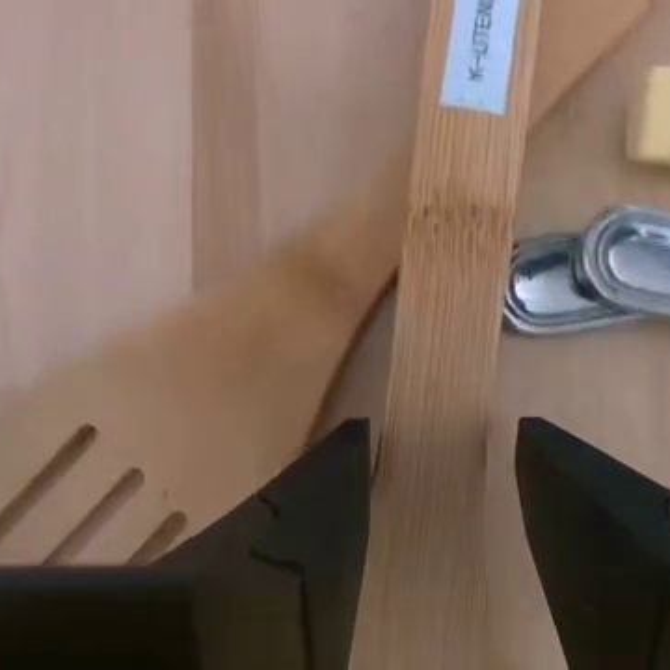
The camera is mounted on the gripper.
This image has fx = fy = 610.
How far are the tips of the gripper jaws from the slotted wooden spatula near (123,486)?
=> 2.6 in
